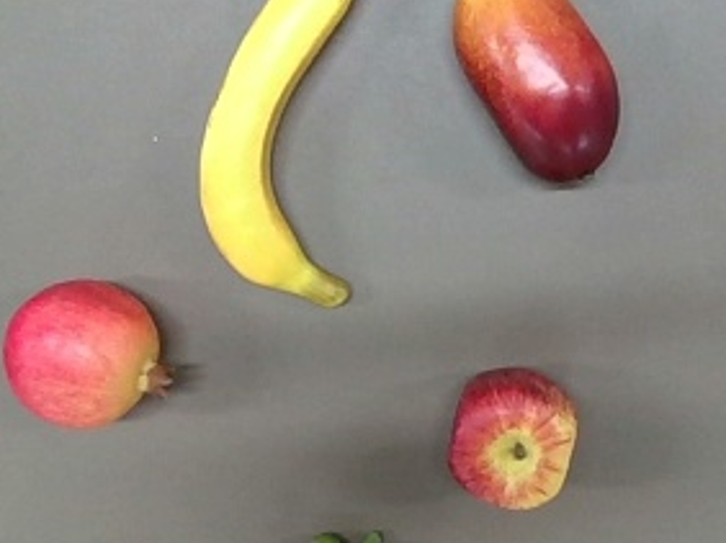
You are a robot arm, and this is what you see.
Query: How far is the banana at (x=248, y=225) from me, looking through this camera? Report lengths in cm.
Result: 51.3 centimeters
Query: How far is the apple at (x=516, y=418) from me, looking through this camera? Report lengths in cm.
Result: 49.0 centimeters
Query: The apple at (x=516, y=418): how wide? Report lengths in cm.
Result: 5.9 centimeters
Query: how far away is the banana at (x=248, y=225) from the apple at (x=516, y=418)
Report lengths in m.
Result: 0.167 meters
